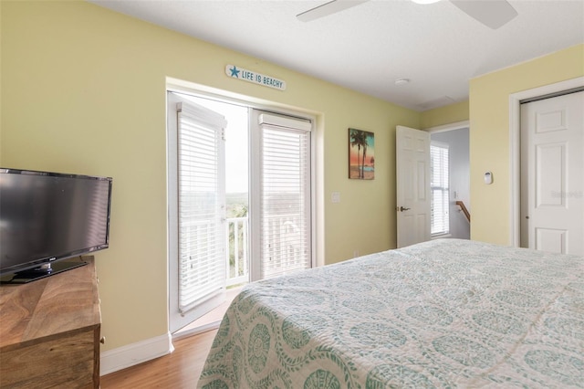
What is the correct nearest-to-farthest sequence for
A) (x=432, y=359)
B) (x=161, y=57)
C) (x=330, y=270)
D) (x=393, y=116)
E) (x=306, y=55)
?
(x=432, y=359) → (x=330, y=270) → (x=161, y=57) → (x=306, y=55) → (x=393, y=116)

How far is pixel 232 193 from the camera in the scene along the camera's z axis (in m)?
3.15

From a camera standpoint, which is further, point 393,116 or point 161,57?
point 393,116

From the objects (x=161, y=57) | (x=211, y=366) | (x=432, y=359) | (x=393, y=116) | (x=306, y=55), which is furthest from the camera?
(x=393, y=116)

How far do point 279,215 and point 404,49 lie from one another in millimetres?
1928

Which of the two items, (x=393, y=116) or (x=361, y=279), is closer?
(x=361, y=279)

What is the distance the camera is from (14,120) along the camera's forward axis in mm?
1558

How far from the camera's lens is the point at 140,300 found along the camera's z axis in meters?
1.97

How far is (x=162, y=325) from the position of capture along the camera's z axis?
2.07m

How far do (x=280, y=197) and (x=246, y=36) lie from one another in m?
1.50

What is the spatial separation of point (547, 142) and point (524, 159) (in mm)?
222

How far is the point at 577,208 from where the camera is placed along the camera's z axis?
2459 millimetres

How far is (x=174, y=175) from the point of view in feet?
7.31

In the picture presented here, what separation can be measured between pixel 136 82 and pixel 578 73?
3611 mm

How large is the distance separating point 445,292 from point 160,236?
1.87 metres

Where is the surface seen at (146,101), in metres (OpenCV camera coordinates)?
(-1.06, -0.67, 1.99)

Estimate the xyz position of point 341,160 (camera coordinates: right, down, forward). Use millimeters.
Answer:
(592, -407, 3266)

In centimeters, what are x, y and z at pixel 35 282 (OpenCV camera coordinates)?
(-113, 39, 121)

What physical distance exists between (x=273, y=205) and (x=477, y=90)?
8.32 feet

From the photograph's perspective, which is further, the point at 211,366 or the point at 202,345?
the point at 202,345

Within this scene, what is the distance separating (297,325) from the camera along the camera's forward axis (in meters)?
0.83

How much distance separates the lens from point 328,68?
2.78m

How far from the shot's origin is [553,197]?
8.52 feet
